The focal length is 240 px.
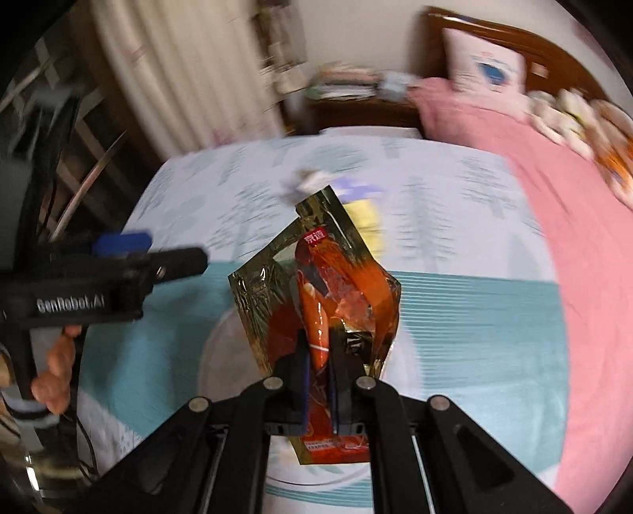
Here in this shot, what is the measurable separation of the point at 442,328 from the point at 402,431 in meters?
0.17

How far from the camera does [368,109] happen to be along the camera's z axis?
749mm

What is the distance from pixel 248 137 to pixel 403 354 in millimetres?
725

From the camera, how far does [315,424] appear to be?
0.10 metres

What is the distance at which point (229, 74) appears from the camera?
1.510 feet

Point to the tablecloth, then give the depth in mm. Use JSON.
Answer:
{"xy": [455, 316], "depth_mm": 197}

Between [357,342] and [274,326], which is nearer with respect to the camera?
[357,342]

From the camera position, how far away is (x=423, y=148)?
1.016 ft

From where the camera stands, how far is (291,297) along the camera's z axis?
0.12 meters

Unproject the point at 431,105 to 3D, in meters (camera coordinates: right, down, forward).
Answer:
(0.421, -0.616, 0.665)

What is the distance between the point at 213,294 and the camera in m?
0.24

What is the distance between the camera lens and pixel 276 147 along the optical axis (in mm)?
345

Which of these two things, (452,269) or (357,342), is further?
(452,269)

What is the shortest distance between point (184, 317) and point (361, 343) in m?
0.21

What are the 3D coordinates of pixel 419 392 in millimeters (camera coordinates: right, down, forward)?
(87, 101, 173)

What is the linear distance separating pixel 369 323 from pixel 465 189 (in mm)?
268

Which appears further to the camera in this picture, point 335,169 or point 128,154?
point 128,154

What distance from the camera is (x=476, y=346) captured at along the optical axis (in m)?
0.18
